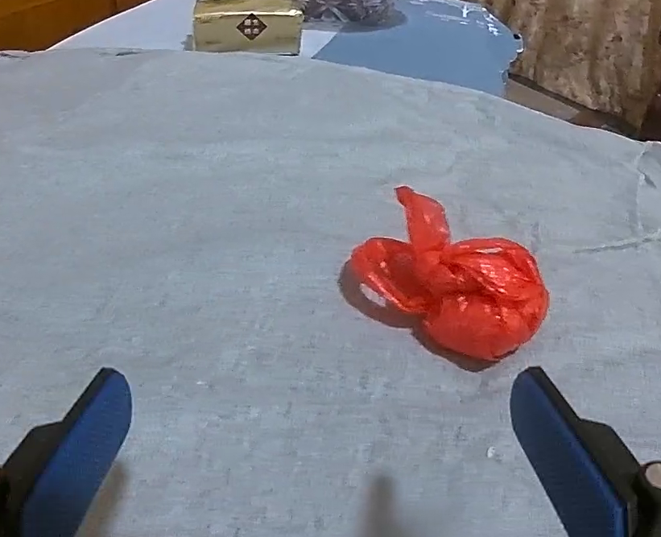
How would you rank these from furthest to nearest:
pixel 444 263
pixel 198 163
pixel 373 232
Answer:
pixel 198 163 → pixel 373 232 → pixel 444 263

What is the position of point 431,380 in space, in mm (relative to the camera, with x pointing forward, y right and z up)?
(208, 43, -49)

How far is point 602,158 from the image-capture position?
1.229ft

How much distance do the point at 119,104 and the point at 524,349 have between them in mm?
364

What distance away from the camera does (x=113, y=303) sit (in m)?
0.226

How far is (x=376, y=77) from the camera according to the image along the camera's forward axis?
0.447 metres

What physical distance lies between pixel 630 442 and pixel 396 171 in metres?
0.225

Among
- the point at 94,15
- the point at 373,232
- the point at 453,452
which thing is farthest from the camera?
the point at 94,15

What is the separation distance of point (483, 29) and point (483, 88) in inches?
11.79

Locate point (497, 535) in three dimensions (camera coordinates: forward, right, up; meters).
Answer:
(0.156, 0.061, -0.098)

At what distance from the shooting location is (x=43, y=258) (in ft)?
0.801

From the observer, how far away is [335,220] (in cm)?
28.5

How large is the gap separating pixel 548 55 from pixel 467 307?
2.142 m

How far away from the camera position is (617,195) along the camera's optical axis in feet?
1.092

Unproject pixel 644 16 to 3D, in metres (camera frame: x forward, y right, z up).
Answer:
(1.512, 1.275, 0.993)

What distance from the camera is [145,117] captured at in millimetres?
366

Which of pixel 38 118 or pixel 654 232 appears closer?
pixel 654 232

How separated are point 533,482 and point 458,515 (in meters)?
0.035

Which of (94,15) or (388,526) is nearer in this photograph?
(388,526)

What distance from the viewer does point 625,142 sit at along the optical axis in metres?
0.402

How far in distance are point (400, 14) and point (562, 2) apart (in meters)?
1.528

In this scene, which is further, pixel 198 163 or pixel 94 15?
pixel 94 15

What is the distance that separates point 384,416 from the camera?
0.194 m
